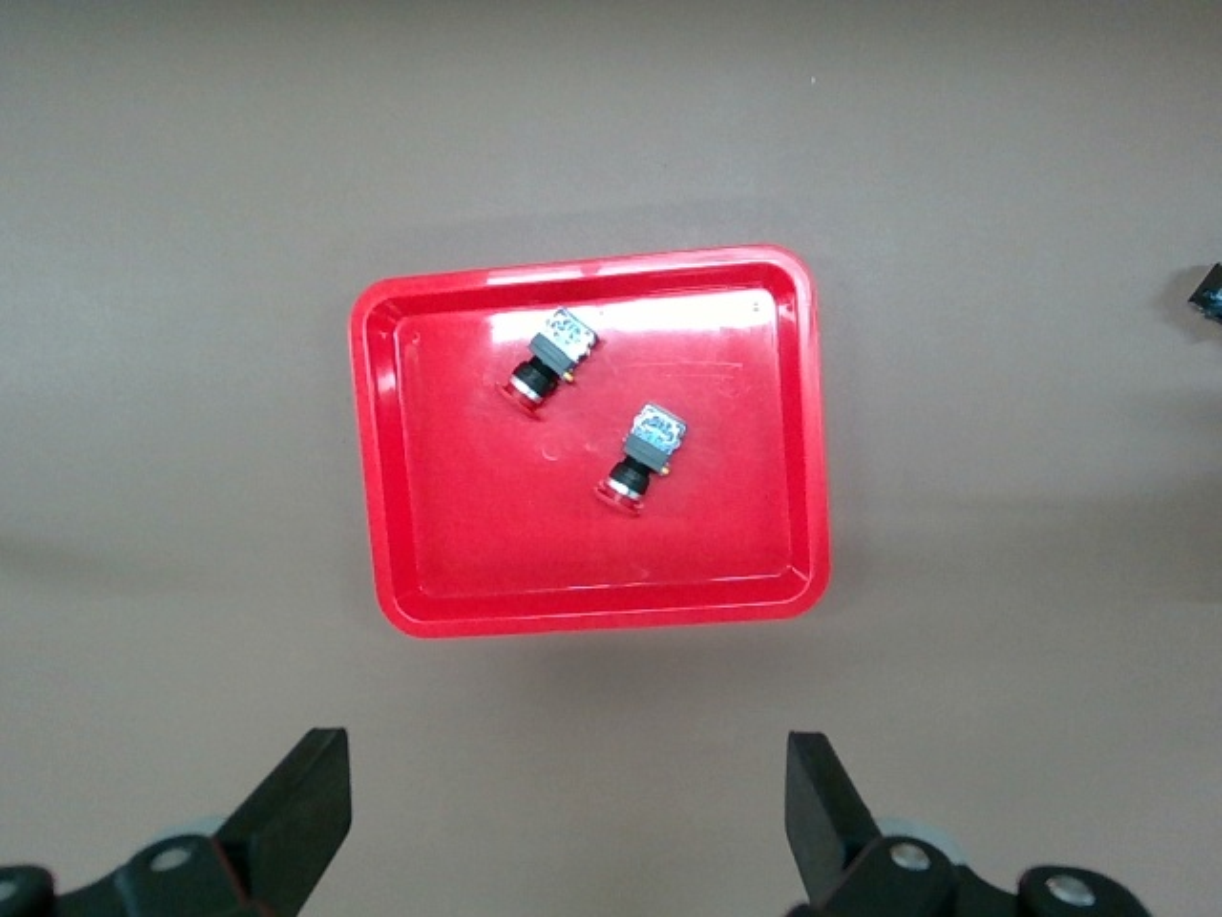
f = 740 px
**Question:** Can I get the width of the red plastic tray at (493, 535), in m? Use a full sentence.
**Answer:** The real width of the red plastic tray at (493, 535) is roughly 0.331 m.

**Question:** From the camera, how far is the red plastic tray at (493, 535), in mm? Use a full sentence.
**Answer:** Seen from the camera, the red plastic tray at (493, 535) lies at a depth of 569 mm.

